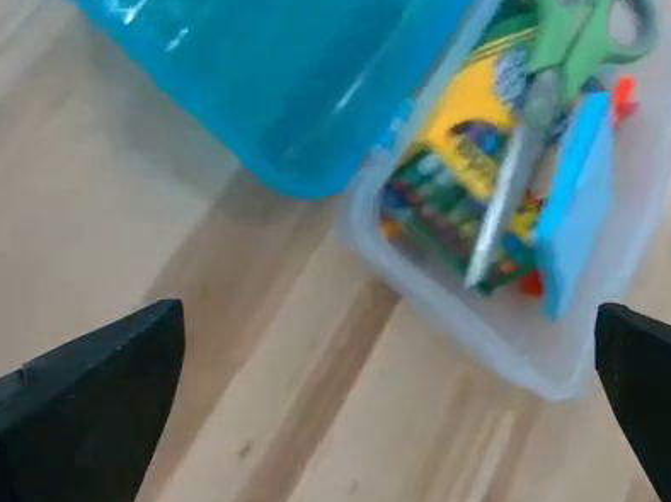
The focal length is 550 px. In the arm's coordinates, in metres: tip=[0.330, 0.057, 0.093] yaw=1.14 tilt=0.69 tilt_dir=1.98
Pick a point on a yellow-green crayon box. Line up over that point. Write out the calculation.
Yellow-green crayon box: pixel (458, 145)
Where the gripper would land: (240, 324)
Offset right in the picture ≈ 0.070 m
Offset up in the picture ≈ 0.067 m
Picture right, in the arm's axes = (cos(yaw), sin(yaw)) = (cos(1.14), sin(1.14)) = (0.418, 0.909)
Picture up, in the arm's axes = (-sin(yaw), cos(yaw)) = (-0.909, 0.418)
Move = offset right · picture right + offset up · picture up = 0.070 · (0.418, 0.909) + 0.067 · (-0.909, 0.418) = (-0.032, 0.092) m
New position = tip + move = (0.330, 0.057) + (-0.032, 0.092) = (0.298, 0.149) m
Length of the move = √((-0.032)² + 0.092²) = 0.097 m
Lined up before the move (within 0.02 m)? 0.097 ≥ 0.02, so no
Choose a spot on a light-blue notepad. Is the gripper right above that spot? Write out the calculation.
Light-blue notepad: pixel (578, 188)
Where the gripper would land: (240, 324)
Offset right in the picture ≈ 0.118 m
Offset up in the picture ≈ 0.053 m
Picture right, in the arm's axes = (cos(yaw), sin(yaw)) = (cos(1.14), sin(1.14)) = (0.418, 0.909)
Picture up, in the arm's axes = (-sin(yaw), cos(yaw)) = (-0.909, 0.418)
Move = offset right · picture right + offset up · picture up = 0.118 · (0.418, 0.909) + 0.053 · (-0.909, 0.418) = (0.001, 0.129) m
New position = tip + move = (0.330, 0.057) + (0.001, 0.129) = (0.331, 0.186) m
Length of the move = √(0.001² + 0.129²) = 0.129 m
Lined up (within 0.02 m)? 0.129 ≥ 0.02, so no
